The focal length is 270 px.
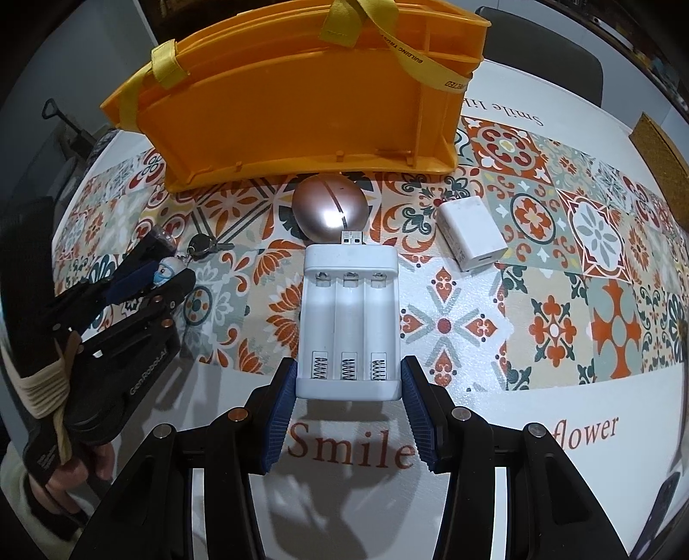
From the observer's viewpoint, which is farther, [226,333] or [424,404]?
[226,333]

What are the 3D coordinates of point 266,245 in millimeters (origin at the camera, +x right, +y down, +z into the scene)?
(-63, -40, 197)

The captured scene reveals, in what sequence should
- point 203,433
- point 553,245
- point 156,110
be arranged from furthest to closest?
point 553,245, point 156,110, point 203,433

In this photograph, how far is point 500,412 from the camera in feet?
0.466

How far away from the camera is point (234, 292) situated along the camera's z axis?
0.611 ft

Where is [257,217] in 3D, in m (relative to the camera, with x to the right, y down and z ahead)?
(-0.077, -0.066, 0.208)

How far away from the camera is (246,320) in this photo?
0.585ft

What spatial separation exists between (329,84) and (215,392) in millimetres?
222

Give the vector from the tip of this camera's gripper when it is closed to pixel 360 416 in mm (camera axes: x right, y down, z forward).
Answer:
(6, 37, 22)

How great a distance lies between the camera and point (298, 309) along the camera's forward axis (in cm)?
17.7

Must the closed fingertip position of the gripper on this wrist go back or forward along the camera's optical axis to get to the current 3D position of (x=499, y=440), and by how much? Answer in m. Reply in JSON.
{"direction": "back", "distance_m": 0.062}

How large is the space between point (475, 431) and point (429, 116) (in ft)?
0.618

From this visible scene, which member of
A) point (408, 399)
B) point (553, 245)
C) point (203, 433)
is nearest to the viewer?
point (203, 433)

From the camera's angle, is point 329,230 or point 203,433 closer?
point 203,433

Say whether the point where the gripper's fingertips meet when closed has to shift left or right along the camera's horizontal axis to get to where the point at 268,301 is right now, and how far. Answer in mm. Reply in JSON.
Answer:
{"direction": "left", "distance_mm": 57}

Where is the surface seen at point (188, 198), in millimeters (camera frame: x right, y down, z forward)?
(-168, -103, 229)

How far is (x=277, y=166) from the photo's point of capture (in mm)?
206

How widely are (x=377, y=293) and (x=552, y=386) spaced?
0.148 metres

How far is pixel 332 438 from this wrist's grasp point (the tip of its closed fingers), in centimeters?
5.6

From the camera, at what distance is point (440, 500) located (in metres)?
0.127

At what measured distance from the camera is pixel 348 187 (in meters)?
0.176

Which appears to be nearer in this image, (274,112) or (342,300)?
(342,300)

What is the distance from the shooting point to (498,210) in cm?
19.1

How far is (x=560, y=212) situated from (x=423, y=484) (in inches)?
10.25

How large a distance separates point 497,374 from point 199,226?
0.891 feet

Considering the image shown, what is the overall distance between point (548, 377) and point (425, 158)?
0.642 ft

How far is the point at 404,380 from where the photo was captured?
0.109m
